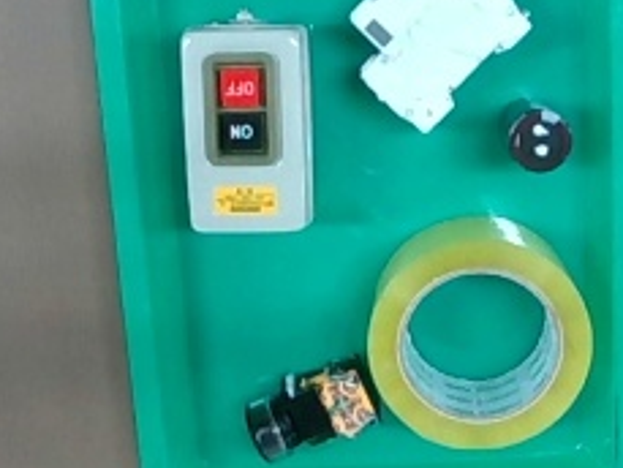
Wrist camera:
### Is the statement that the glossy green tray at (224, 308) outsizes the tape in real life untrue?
no

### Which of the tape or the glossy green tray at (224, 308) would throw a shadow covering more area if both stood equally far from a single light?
the glossy green tray

